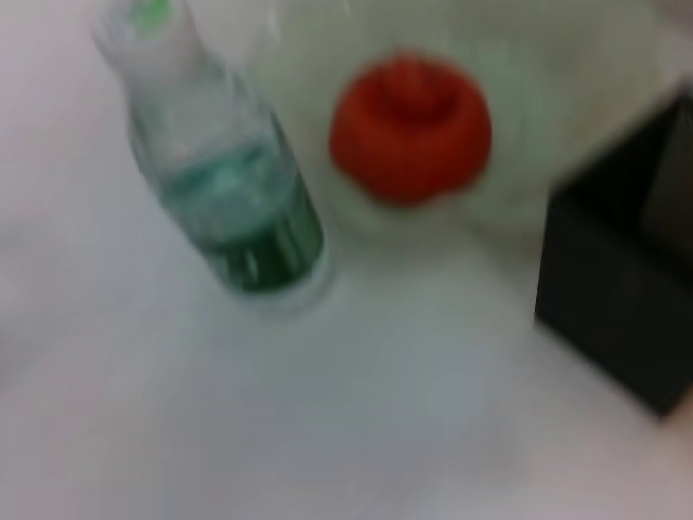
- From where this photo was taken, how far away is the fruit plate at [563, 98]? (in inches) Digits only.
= 14.1
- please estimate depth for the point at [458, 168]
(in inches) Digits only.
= 12.5
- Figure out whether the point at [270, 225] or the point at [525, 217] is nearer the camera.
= point at [270, 225]
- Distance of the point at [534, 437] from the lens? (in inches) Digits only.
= 11.0
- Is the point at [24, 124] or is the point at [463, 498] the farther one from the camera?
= point at [24, 124]
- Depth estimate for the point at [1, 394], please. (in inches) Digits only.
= 13.5
